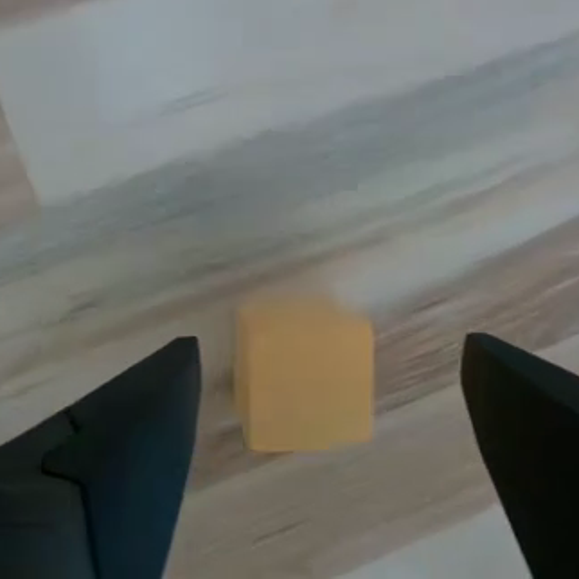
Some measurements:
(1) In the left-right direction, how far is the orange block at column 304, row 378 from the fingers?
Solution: left 0.4 cm
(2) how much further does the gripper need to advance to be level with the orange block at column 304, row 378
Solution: about 2.4 cm
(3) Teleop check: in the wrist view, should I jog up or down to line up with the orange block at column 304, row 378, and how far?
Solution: down 1.8 cm
